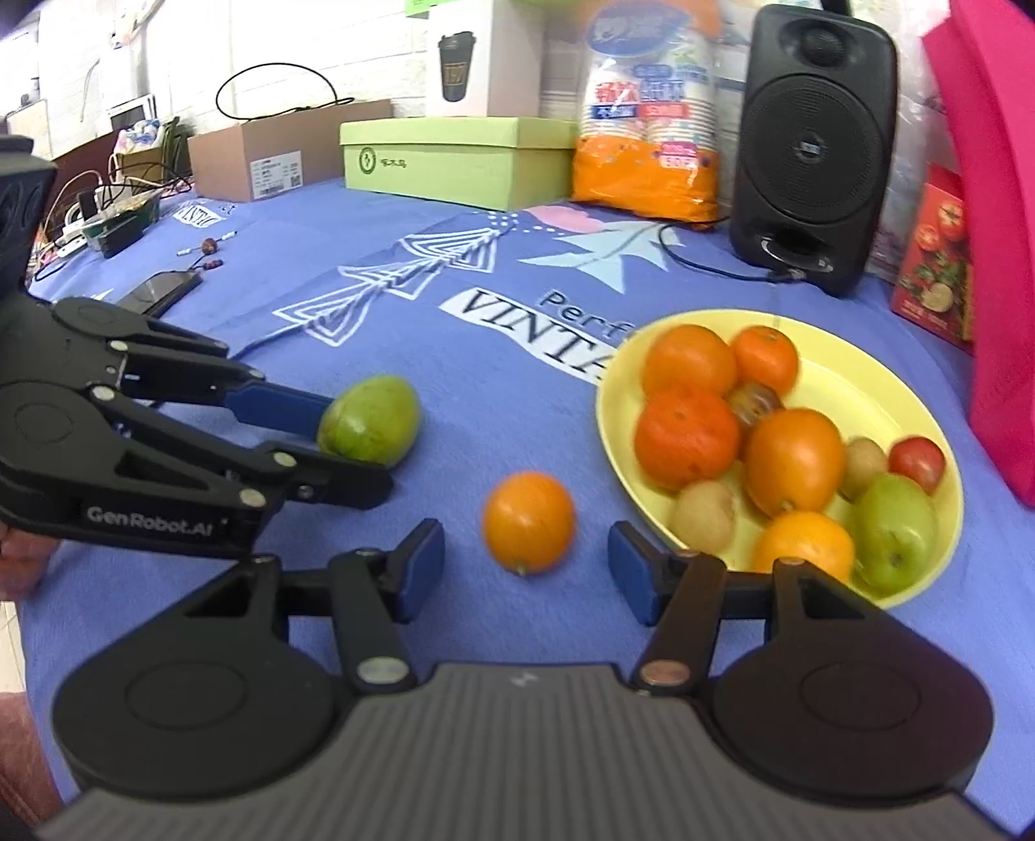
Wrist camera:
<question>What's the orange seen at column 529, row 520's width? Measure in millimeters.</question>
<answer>29 millimeters</answer>
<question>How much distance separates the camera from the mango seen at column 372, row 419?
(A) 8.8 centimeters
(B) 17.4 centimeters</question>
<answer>(B) 17.4 centimeters</answer>
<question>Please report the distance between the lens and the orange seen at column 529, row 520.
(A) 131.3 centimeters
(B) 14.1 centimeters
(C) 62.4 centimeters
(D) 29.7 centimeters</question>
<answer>(B) 14.1 centimeters</answer>
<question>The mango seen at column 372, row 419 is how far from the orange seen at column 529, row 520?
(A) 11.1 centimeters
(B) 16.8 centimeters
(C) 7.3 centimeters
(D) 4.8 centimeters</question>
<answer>(C) 7.3 centimeters</answer>
